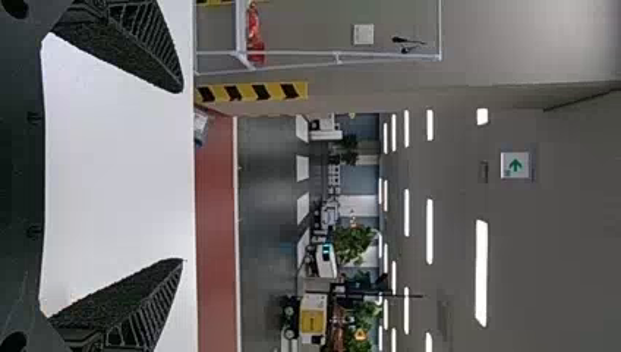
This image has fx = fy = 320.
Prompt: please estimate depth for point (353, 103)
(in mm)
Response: 2343

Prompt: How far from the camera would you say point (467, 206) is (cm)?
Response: 430.3

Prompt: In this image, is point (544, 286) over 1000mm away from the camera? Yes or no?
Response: Yes.

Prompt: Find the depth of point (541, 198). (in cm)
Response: 266.9

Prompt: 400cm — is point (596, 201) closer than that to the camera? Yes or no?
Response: Yes.

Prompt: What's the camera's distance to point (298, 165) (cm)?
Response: 685.3

